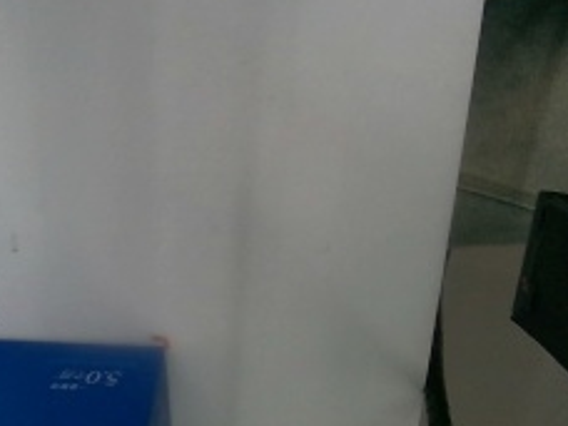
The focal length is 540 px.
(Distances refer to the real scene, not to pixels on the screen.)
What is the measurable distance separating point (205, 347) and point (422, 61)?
180mm

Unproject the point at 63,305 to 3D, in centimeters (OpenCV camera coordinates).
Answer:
(-11.9, 5.0, 28.0)

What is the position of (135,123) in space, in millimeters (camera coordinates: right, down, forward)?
(-70, -42, 245)

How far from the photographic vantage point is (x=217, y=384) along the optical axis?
30.5cm

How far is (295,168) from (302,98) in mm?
33

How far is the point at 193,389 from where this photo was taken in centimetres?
30.5

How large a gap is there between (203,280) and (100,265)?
0.054m

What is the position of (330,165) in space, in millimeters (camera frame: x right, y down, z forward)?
(21, -22, 260)

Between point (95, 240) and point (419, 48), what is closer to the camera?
point (419, 48)

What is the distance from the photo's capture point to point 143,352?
0.938 ft

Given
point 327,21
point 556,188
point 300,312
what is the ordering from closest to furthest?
point 327,21
point 300,312
point 556,188

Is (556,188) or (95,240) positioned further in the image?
(556,188)

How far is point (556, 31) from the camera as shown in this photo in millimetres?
374

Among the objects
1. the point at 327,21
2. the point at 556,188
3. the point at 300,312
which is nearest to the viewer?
the point at 327,21

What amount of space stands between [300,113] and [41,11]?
12.5 centimetres

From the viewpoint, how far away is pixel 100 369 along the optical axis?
0.270 metres

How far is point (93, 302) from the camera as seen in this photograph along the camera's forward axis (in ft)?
0.918

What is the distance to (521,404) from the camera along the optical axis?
3.644 feet

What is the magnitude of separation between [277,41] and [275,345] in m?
0.158

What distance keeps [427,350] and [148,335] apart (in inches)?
5.83

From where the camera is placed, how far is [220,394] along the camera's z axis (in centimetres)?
30.7

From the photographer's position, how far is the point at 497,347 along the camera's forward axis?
105.6 centimetres

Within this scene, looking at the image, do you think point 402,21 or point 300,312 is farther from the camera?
point 300,312
